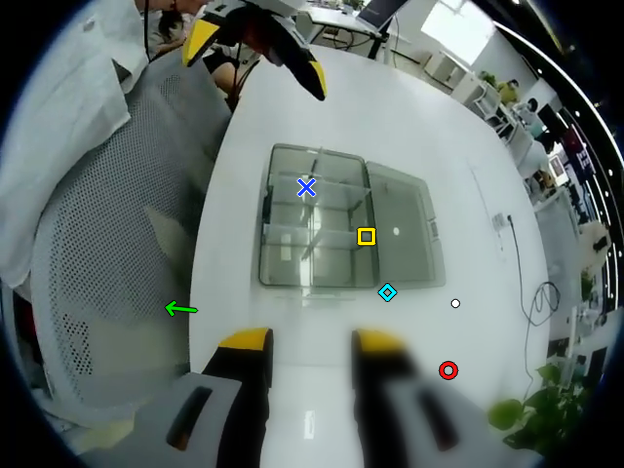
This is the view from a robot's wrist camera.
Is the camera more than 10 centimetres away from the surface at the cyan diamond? Yes.
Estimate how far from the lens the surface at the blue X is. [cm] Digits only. 22.5
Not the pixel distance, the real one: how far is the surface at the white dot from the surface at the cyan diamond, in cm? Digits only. 14.2
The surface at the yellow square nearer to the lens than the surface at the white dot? Yes.
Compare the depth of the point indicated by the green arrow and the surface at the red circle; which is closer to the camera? point indicated by the green arrow
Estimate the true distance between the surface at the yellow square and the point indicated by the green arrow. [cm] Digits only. 22.6
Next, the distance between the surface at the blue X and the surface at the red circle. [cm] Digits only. 34.9
